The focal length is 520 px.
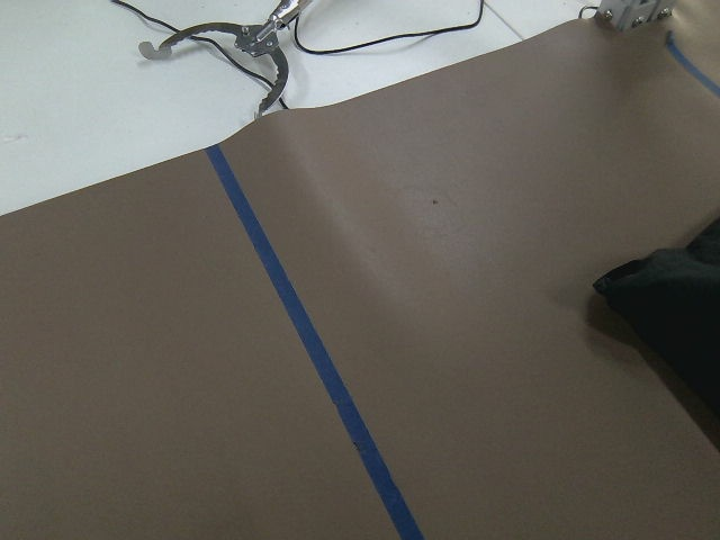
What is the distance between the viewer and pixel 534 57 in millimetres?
445

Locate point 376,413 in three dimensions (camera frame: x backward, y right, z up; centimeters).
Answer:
(-28.7, 0.9, -7.7)

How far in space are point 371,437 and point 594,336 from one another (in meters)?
0.148

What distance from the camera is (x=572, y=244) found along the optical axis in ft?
1.145

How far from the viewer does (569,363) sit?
1.001 ft

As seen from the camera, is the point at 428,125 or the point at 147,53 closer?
the point at 428,125

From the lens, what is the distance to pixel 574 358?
30.7cm

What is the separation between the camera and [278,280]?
0.327 m

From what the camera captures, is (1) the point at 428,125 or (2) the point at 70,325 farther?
(1) the point at 428,125

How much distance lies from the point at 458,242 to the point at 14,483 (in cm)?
28.4

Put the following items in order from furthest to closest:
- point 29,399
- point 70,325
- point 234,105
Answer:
point 234,105
point 70,325
point 29,399

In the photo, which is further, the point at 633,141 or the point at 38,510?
the point at 633,141

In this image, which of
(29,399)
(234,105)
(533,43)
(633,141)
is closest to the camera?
(29,399)

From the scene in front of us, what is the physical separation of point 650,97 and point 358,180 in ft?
0.842

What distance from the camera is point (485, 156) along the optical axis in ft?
1.268

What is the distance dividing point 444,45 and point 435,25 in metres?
0.038

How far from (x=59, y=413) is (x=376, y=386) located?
173 mm

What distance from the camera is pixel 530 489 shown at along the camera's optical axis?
26.8 centimetres

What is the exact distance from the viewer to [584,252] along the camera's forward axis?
0.346 meters

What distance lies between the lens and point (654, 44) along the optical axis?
0.461 metres

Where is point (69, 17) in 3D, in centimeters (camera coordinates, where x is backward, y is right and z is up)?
(-61.7, -34.5, 30.3)

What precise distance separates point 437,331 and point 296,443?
103mm

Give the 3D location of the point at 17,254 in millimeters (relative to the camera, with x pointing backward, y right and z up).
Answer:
(-331, -218, 12)
